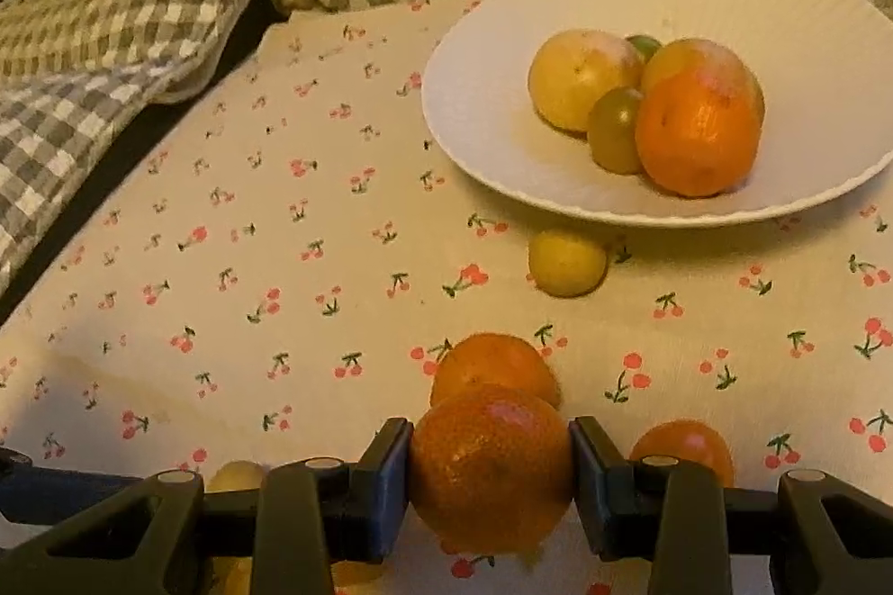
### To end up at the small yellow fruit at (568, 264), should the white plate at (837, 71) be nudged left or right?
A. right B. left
B

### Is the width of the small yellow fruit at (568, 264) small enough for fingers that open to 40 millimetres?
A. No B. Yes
B

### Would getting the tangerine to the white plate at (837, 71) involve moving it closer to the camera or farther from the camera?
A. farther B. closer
A

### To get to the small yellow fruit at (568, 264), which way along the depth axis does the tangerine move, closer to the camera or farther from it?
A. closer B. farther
B

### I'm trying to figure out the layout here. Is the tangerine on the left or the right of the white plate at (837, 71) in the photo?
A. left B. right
A

